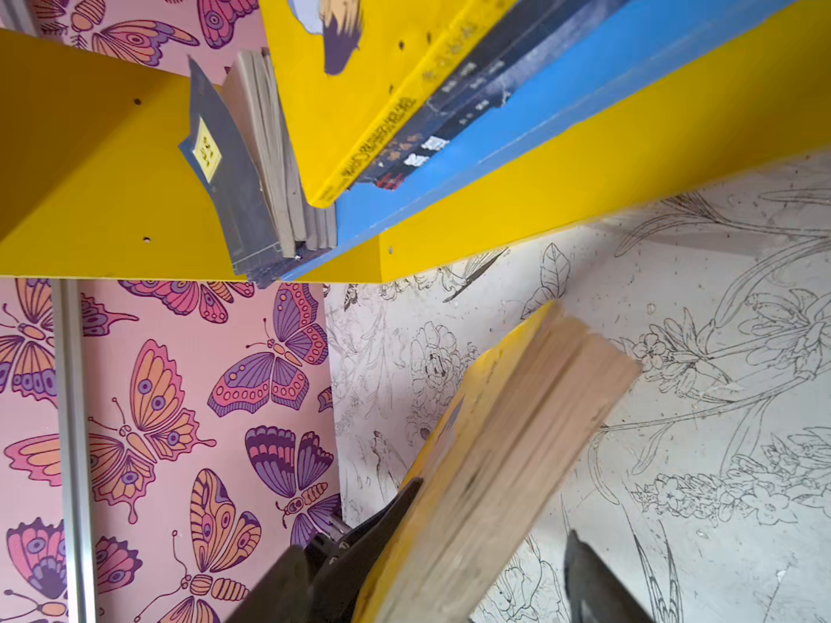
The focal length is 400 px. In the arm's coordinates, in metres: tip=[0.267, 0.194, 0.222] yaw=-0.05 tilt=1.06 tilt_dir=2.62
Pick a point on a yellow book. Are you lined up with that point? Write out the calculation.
Yellow book: at (364, 57)
Spot straight below the gripper: (767, 428)
Error right in the image ~ -0.060 m
Error up in the image ~ 0.143 m
Image right, in the arm's axes = (cos(yaw), sin(yaw)) = (cos(-0.05), sin(-0.05)) = (0.999, -0.050)
Image up, in the arm's axes = (-sin(yaw), cos(yaw)) = (0.050, 0.999)
Move = error right * image right + error up * image up = -0.060 * (0.999, -0.050) + 0.143 * (0.050, 0.999) = (-0.053, 0.146) m
Target = tip + move = (0.267, 0.194) + (-0.053, 0.146) = (0.214, 0.340) m
Distance to move = sqrt((-0.053)**2 + 0.146**2) = 0.155 m
Lined up (within 0.02 m)? 0.155 >= 0.02, so no
